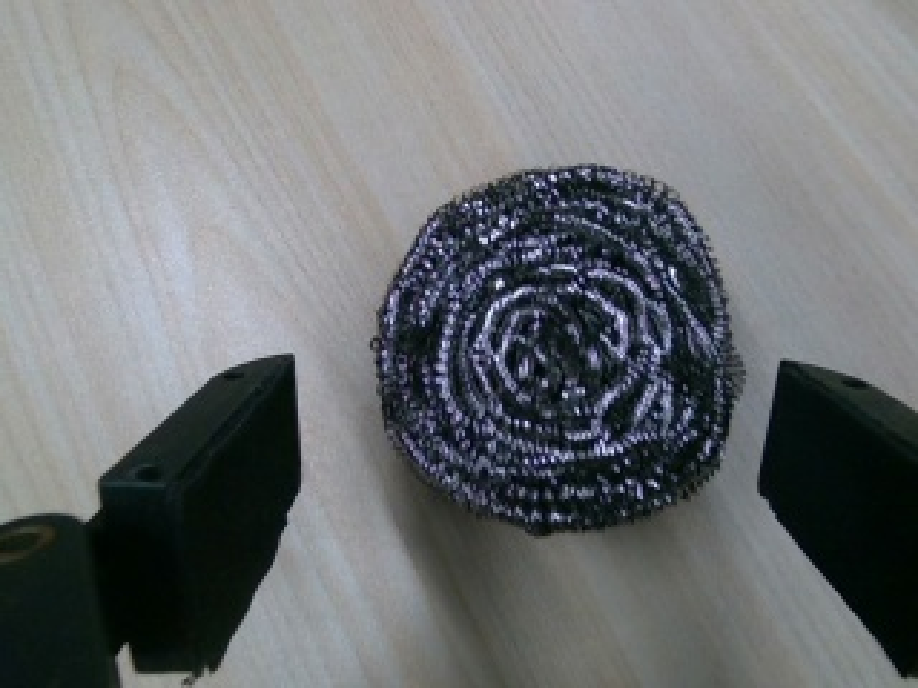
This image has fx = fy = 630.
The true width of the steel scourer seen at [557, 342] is 54 millimetres.
